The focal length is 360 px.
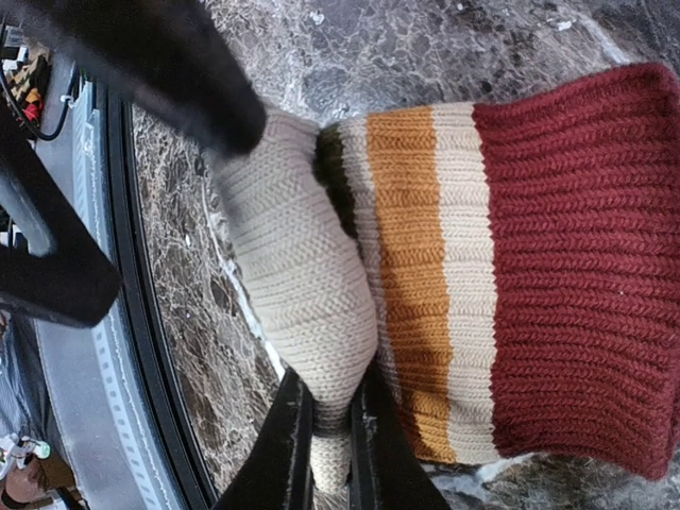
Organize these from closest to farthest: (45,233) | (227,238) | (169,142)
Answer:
(45,233), (227,238), (169,142)

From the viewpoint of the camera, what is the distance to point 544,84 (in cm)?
6.8

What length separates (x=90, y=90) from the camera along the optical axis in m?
0.252

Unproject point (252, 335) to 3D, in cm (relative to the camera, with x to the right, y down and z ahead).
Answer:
(-2.8, 2.9, 12.9)

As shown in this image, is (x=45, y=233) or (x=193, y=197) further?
(x=193, y=197)

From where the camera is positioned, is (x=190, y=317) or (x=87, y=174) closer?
(x=190, y=317)

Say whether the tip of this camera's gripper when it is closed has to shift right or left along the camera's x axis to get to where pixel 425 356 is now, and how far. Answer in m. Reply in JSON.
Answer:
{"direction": "right", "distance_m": 0.020}

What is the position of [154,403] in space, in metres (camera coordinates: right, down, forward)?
(-0.103, 0.087, 0.187)

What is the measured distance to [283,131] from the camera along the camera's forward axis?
0.235 feet

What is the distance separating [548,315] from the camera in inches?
2.38

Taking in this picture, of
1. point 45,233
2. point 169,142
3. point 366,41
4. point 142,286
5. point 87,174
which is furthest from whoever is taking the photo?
point 87,174

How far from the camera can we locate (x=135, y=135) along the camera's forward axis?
0.190 metres

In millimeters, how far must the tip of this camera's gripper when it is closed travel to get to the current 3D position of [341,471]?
22

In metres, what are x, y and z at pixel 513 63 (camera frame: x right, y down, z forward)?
(0.044, -0.046, 0.072)

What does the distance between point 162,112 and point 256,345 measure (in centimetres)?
10.7

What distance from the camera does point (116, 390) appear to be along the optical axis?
22.0 centimetres

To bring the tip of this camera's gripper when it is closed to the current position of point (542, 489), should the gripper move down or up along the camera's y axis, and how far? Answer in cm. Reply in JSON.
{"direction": "down", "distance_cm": 3.0}

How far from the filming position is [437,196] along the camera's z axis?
0.237 ft

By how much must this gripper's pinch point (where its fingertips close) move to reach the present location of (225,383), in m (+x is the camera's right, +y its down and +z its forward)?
(-0.044, 0.023, 0.060)

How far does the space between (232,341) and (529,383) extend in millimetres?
108

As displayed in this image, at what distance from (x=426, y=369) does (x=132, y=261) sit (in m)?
0.179

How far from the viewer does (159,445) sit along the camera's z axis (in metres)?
0.189

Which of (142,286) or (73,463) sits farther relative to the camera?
(73,463)

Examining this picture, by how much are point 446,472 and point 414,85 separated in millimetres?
106

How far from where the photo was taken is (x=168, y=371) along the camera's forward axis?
0.172 m

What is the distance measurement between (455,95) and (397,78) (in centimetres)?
1.8

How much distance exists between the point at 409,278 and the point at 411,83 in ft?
0.173
